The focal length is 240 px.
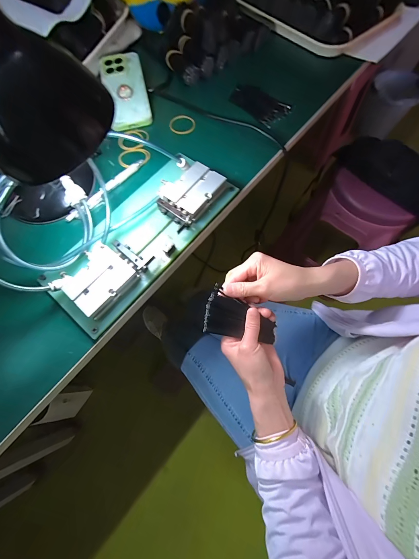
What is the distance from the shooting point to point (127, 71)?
422mm

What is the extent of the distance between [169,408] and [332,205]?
93.4 centimetres

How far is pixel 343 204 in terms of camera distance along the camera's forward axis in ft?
2.185

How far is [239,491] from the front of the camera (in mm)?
804

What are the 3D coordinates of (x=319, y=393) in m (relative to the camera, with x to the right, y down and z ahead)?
(0.165, 0.170, 0.351)

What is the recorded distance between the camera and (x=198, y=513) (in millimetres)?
741

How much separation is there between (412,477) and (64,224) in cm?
45.4

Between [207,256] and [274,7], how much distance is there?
77.9 cm

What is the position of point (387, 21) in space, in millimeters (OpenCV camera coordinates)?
(349, -505, 460)

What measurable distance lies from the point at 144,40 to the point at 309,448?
2.532ft

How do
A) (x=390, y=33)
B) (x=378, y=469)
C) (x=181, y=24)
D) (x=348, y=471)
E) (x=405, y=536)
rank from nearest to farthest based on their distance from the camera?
1. (x=405, y=536)
2. (x=378, y=469)
3. (x=348, y=471)
4. (x=181, y=24)
5. (x=390, y=33)

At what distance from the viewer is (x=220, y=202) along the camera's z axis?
34.2 centimetres

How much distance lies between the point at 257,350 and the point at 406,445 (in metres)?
0.147

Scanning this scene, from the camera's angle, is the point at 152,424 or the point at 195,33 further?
the point at 152,424

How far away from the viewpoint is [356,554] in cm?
16.0

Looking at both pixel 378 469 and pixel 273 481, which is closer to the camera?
pixel 378 469

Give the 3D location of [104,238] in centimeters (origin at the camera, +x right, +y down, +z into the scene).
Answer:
(-13.8, -5.4, 30.9)

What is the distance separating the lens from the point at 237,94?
0.427 metres

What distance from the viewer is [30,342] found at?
0.290 m

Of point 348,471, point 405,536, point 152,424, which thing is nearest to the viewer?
point 405,536

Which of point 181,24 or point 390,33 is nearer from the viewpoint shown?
point 181,24

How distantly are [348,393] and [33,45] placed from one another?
42.4 centimetres

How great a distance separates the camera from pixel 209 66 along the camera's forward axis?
0.433 metres
